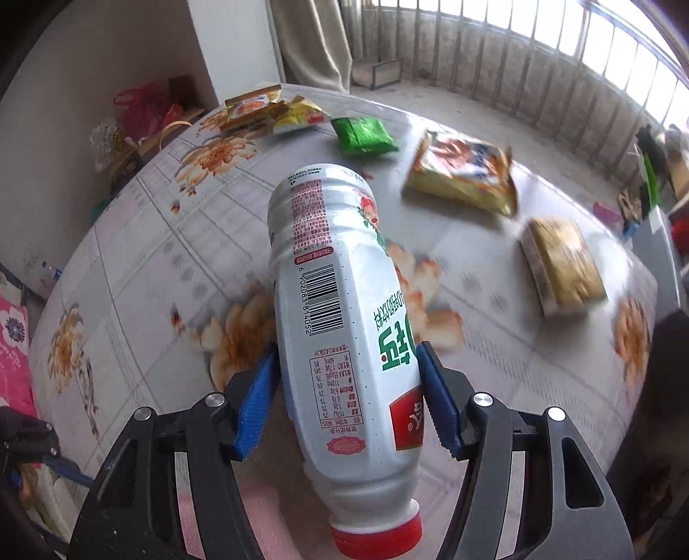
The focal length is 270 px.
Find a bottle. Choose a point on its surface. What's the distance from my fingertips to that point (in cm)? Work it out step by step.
Where the fingertips would meet: pixel (354, 356), depth ≈ 12.9 cm
Bottle: pixel (345, 319), depth ≈ 9.6 cm
Ahead = object depth - fingertip depth = 9.6 - 12.9 = -3.3 cm
Right of the fingertips ≈ -0.4 cm
Down from the fingertips ≈ -2.4 cm
Straight-line distance = sqrt(ahead^2 + right^2 + down^2) = sqrt((-3.3)^2 + (-0.4)^2 + (-2.4)^2) = 4.1 cm
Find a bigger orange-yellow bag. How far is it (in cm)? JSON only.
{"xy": [463, 177], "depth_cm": 19.0}
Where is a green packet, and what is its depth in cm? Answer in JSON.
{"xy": [364, 136], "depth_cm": 22.8}
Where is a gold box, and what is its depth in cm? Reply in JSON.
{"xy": [564, 263], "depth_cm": 13.8}
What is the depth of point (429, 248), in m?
0.183
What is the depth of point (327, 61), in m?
0.792
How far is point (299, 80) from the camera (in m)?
0.838
